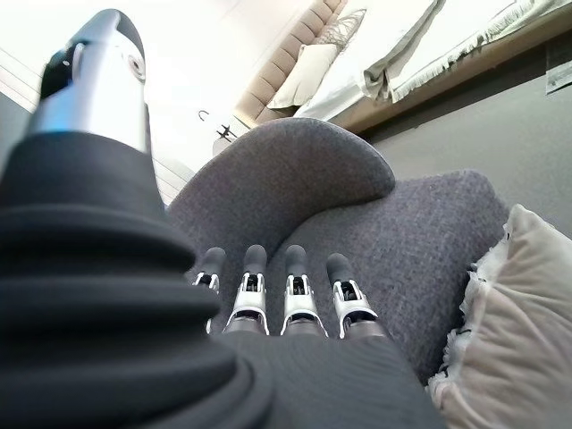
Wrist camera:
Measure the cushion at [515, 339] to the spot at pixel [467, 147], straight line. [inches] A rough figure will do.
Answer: About 38 in apart.
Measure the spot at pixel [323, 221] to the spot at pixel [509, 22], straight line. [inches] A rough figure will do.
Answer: About 36 in apart.
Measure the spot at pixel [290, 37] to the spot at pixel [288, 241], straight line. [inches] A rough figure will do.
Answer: About 91 in apart.
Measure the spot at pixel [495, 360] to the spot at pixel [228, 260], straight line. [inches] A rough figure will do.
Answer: About 26 in apart.
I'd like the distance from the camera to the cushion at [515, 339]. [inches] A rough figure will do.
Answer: About 13 in.
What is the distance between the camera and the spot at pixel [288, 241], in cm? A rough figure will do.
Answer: The depth is 88 cm.
